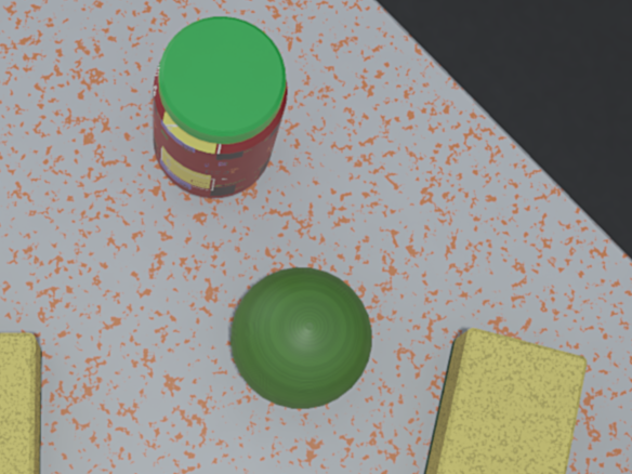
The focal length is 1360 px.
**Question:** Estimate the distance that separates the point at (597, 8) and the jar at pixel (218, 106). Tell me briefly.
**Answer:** Estimated: 769 mm.

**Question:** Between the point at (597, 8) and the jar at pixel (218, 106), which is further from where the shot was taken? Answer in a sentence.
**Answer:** The point at (597, 8) is farther.

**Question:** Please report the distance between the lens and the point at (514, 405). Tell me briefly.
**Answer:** Estimated at 640 mm.

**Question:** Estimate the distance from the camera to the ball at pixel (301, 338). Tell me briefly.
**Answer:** About 607 mm from the camera.

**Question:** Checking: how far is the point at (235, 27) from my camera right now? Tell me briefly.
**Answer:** Depth: 596 mm.

